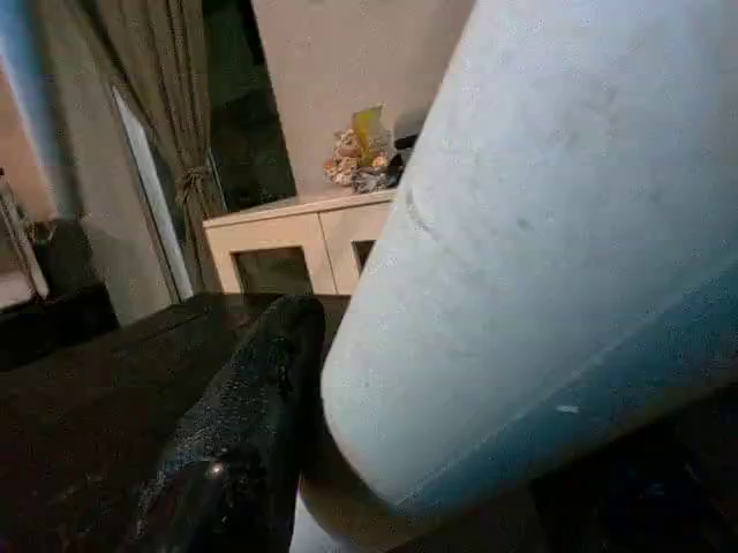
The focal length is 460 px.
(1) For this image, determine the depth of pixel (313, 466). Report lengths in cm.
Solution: 8.2 cm
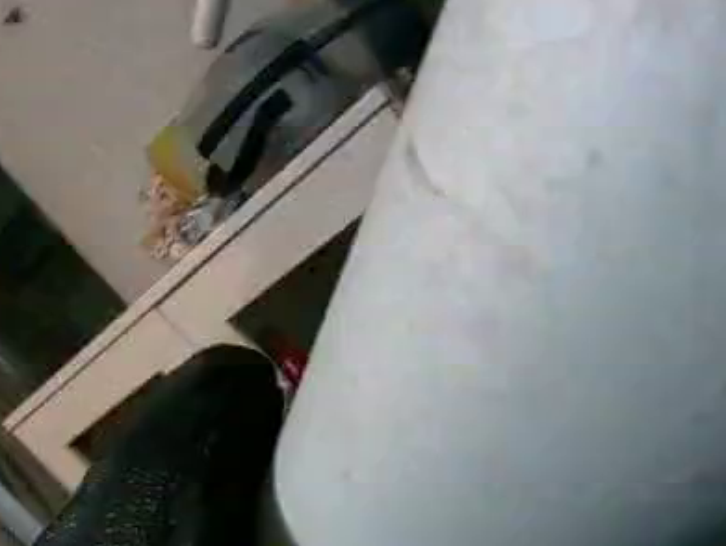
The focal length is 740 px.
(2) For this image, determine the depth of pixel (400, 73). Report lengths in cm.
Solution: 67.5 cm
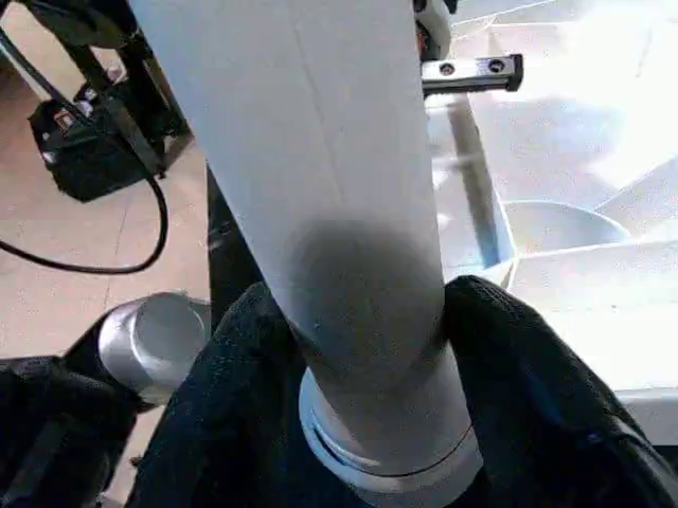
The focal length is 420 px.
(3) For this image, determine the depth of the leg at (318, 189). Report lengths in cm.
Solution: 6.5 cm
